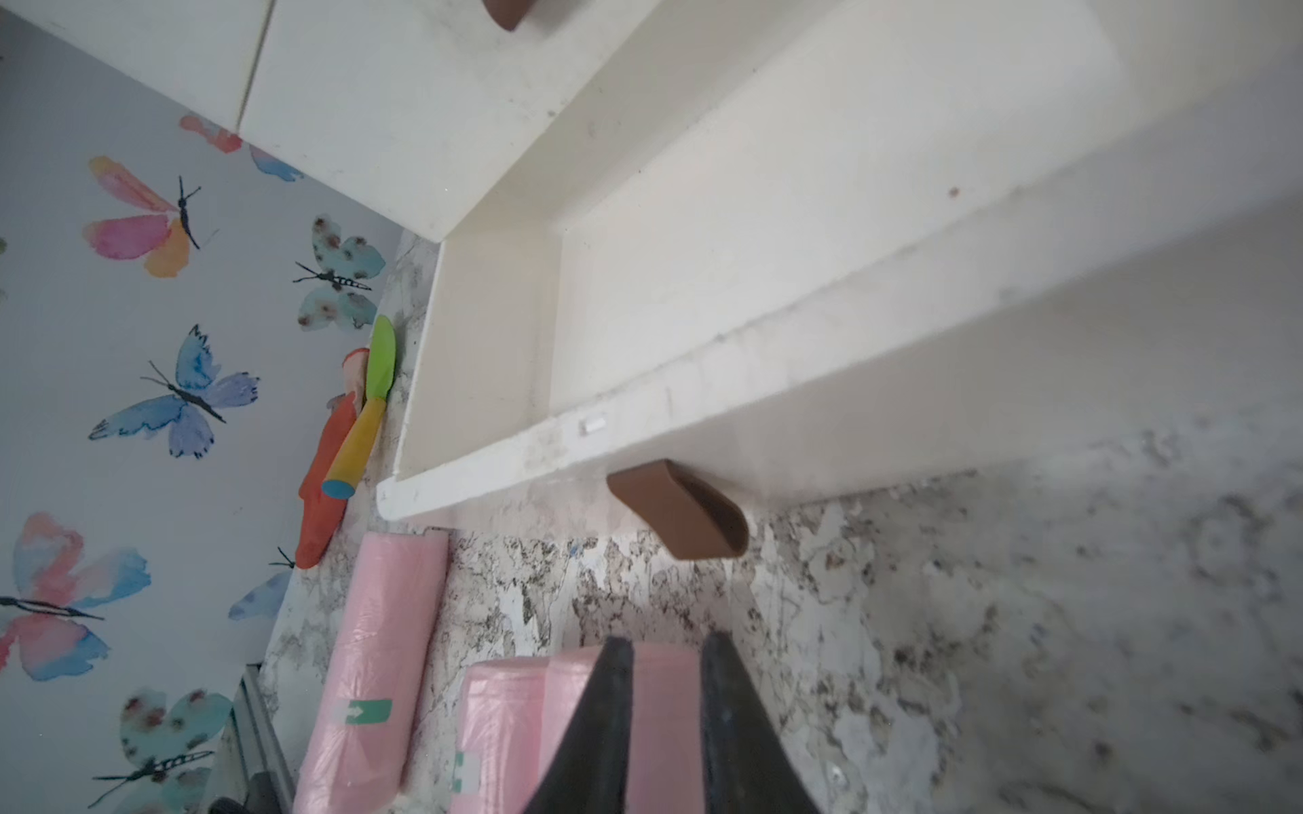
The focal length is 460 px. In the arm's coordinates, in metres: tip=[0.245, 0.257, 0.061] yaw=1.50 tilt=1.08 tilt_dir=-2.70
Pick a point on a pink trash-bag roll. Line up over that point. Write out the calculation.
Pink trash-bag roll: at (355, 758)
Going straight down, the gripper lands at: (789, 654)
Gap right in the image ~ -0.227 m
Gap up in the image ~ -0.054 m
Image right, in the arm's axes = (cos(yaw), sin(yaw)) = (cos(1.50), sin(1.50)) = (0.071, 0.997)
Image up, in the arm's axes = (-sin(yaw), cos(yaw)) = (-0.997, 0.071)
Move = gap right * image right + gap up * image up = -0.227 * (0.071, 0.997) + (-0.054) * (-0.997, 0.071) = (0.038, -0.230) m
Target = tip + move = (0.245, 0.257) + (0.038, -0.230) = (0.283, 0.027) m
Length of the move = sqrt(0.038**2 + (-0.230)**2) = 0.233 m
Lined up before the move (within 0.02 m)? 0.233 >= 0.02, so no
